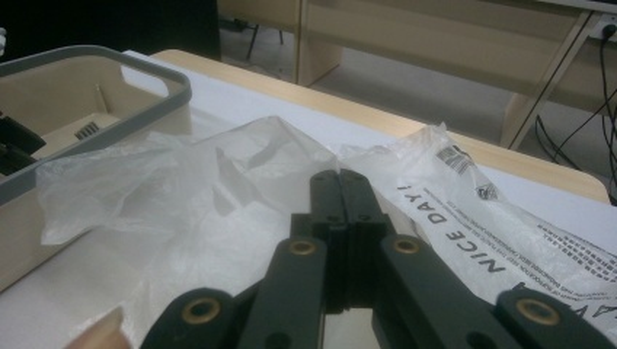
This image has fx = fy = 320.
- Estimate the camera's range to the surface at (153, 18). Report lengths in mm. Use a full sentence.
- In this image, the depth of the surface at (153, 18) is roughly 1382 mm.
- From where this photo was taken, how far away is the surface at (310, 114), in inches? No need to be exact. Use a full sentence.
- The surface at (310, 114) appears at a camera distance of 18 in.
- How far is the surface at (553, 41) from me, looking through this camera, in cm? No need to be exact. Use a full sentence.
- The surface at (553, 41) lies at roughly 126 cm from the camera.
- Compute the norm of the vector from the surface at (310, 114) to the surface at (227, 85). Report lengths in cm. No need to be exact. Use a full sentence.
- The surface at (227, 85) lies at a distance from the surface at (310, 114) of about 16 cm.
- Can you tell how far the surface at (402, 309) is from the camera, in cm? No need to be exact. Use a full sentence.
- From the lens, the surface at (402, 309) is about 6 cm away.
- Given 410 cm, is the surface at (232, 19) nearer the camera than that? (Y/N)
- Y.
